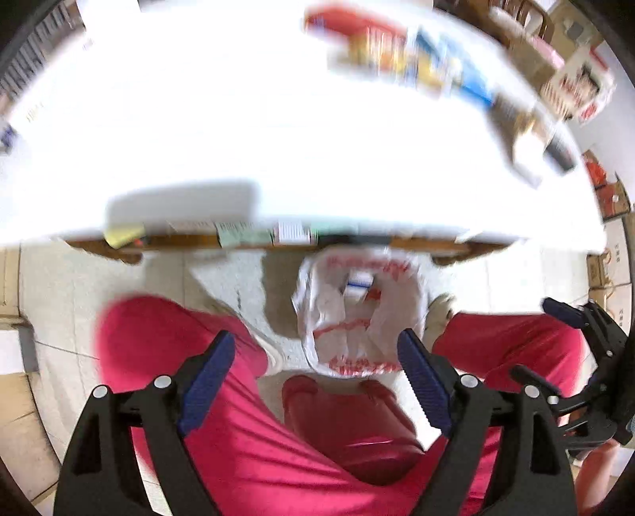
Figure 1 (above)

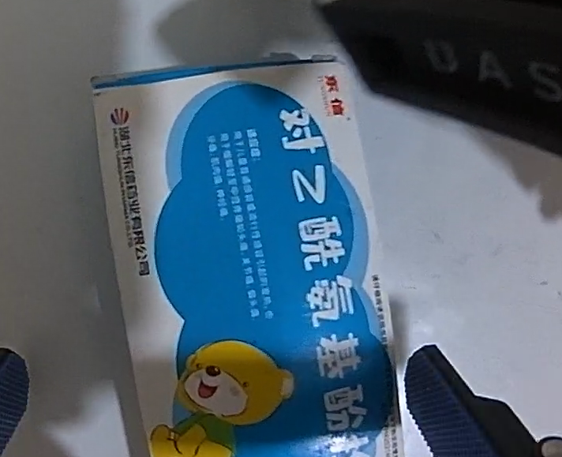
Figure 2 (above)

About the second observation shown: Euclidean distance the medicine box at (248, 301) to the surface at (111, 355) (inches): 1.7
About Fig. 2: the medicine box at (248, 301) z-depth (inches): 4.1
